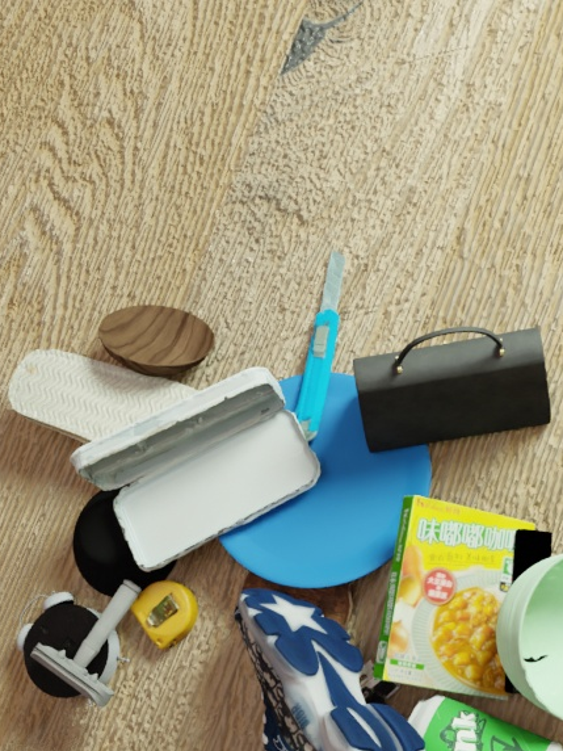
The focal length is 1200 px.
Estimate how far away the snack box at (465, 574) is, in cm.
109.7
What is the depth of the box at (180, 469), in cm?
113.9
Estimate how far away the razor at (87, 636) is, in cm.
118.7
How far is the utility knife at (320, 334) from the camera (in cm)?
121.3
